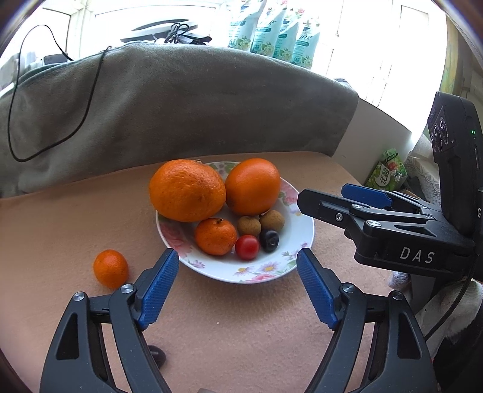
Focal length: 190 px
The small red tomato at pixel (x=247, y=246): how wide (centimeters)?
2.4 cm
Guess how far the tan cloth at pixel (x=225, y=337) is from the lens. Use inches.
5.0 in
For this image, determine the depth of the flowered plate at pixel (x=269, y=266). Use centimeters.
16.5 cm
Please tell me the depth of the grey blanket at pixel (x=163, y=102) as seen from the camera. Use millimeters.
194 mm
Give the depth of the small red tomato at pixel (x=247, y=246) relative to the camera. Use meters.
0.179 m
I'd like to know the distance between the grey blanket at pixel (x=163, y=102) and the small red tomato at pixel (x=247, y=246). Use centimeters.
19.5 cm
